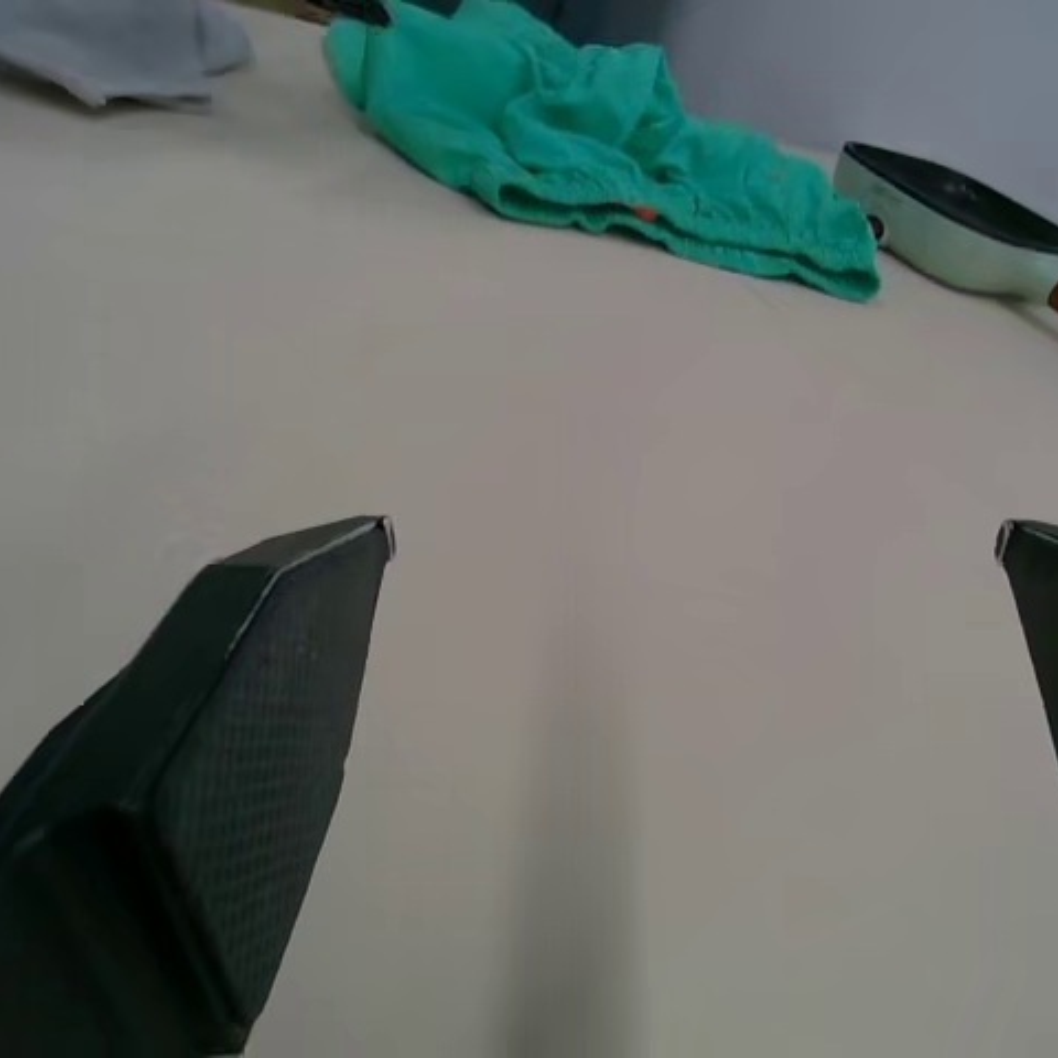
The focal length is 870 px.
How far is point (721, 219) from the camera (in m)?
0.475
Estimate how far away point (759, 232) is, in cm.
48.3
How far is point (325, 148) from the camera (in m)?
0.459
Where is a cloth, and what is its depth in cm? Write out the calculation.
Position in the image: (563, 133)
Endpoints: (326, 55), (863, 215)
Size in pixels = √((863 − 326)² + (215 − 55)²) = 560 px
Actual size ≈ 31.3 cm
Distance = focal length × actual size / size in pixels = 870 × 31.3 / 560 = 48.6 cm
